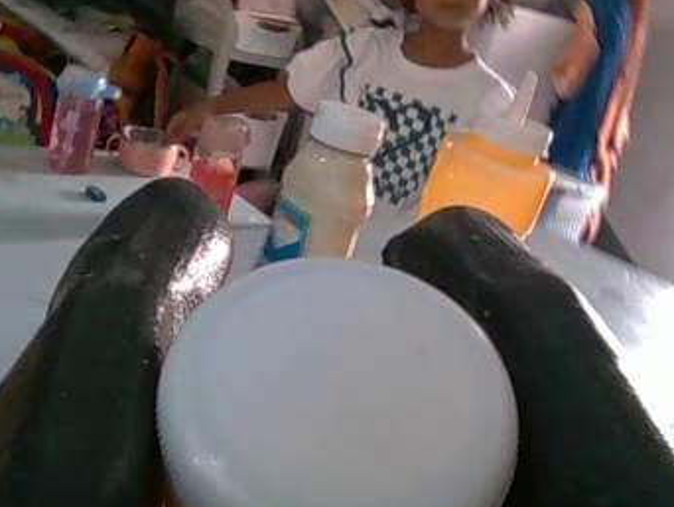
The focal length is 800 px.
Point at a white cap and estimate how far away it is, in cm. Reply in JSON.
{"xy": [337, 440], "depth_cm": 6.0}
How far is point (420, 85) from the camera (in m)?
1.219
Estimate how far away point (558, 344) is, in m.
0.067
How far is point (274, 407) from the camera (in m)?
0.062
